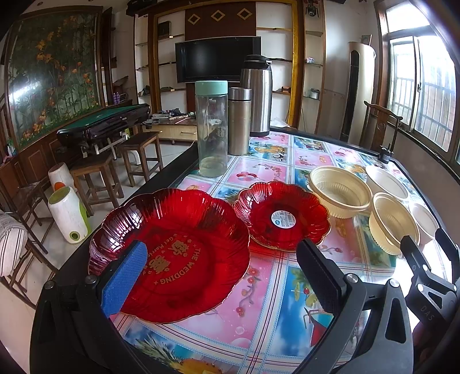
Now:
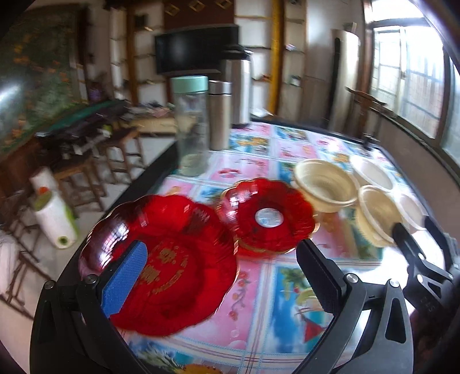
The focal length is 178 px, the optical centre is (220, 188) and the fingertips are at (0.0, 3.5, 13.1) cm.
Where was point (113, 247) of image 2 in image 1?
[124, 236]
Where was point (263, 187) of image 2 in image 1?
[279, 190]
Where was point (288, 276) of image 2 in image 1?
[299, 277]
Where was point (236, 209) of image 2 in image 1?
[251, 208]
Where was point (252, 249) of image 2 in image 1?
[265, 248]
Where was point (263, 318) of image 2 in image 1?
[270, 317]
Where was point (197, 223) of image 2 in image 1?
[213, 219]
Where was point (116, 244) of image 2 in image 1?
[129, 233]
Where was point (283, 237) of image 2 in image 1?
[296, 238]
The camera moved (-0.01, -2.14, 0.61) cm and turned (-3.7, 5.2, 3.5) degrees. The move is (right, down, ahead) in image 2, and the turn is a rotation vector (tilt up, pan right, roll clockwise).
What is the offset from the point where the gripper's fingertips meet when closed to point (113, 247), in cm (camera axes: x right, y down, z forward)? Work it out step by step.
In image 1: (124, 236)
Lens distortion: too large to triangulate
Depth ≈ 21.1 cm
Right of the camera ≈ -15.4 cm
Down from the camera ≈ 8.5 cm
From the fingertips = (right, down, depth) − fingertips = (-15.4, 8.5, 21.1) − (0.0, 3.5, 13.1) = (-15.4, 5.0, 8.0) cm
Between the fingers? no
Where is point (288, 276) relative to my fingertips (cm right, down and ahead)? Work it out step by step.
In image 1: (299, 277)
Lens distortion: large, but it has little effect on this depth
Corrected for the turn = (299, 277) rotated by (3.7, -5.2, -3.5) degrees = (283, 256)
Disparity in y = 256 − 276 = -20 px
Pixels from centre = 256 − 188 = 68 px
Depth = (focal length × move down − pixels from centre × move ahead) / disparity = (178 × (-2.14) − 68 × 0.61) / (-20) = (-380.92 − 41.48) / (-20) = -422.4 / (-20) = 21.1 cm
Right of the camera ≈ 9.4 cm
Down from the camera ≈ 12.2 cm
From the fingertips = (right, down, depth) − fingertips = (9.4, 12.2, 21.1) − (0.0, 3.5, 13.1) = (9.4, 8.7, 8.0) cm
Between the fingers? no
